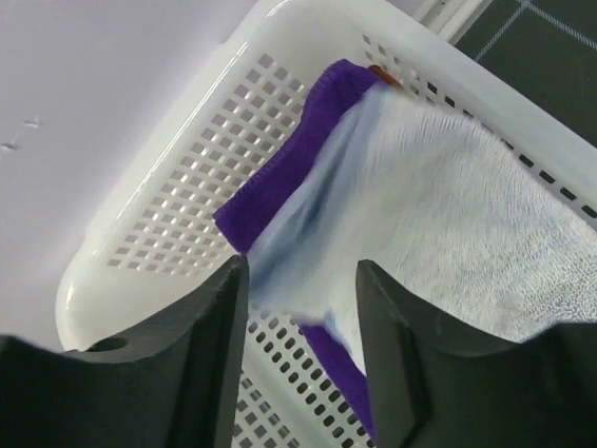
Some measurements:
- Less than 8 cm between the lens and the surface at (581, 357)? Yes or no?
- yes
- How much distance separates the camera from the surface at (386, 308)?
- 9.8 cm
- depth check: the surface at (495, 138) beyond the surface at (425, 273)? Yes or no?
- no
